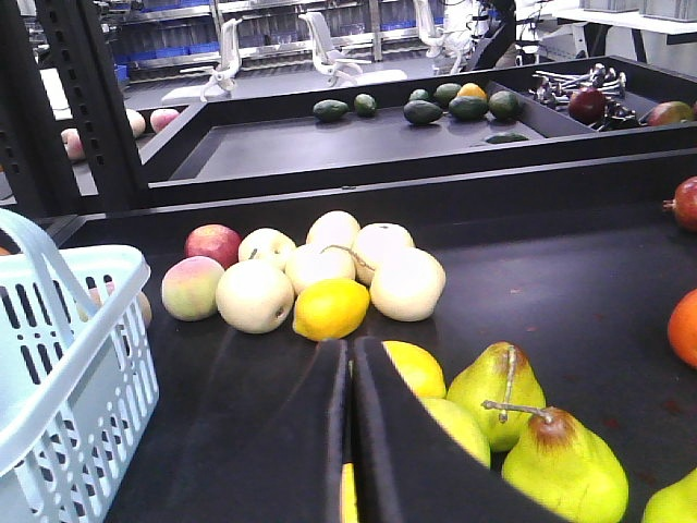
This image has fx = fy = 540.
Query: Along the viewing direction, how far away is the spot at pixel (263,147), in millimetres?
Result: 1324 mm.
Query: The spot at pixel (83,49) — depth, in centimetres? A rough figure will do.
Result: The camera is 75 cm from the spot at pixel (83,49).
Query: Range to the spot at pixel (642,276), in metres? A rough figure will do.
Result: That's 0.64 m.
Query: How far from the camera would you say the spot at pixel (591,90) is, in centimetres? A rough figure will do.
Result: 119 cm from the camera.
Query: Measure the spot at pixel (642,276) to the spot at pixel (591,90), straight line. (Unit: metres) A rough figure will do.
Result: ~0.70 m
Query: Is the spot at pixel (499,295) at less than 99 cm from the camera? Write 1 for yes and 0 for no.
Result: 1
